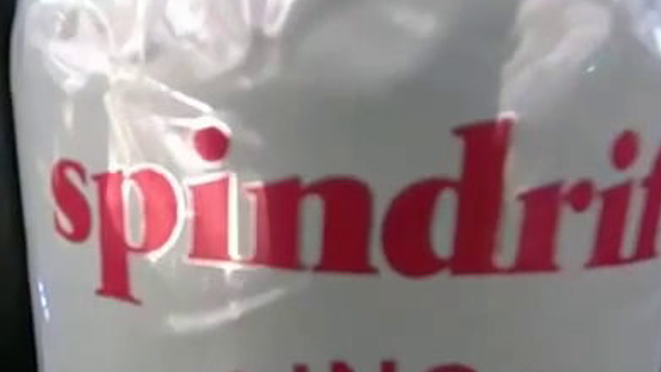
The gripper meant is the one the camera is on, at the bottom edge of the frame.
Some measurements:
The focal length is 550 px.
Tell the distance of the fingers tips to the raspberry-lime can.
2.5 inches
